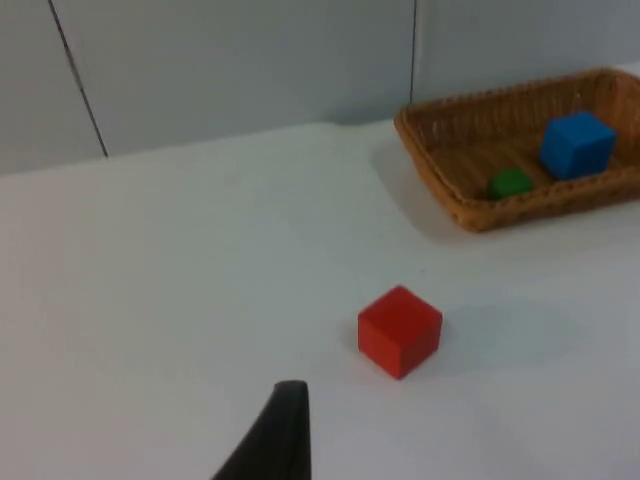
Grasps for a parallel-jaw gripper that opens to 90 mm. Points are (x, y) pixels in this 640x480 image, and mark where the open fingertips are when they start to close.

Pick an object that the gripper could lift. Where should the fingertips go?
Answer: [[356, 326], [446, 348]]

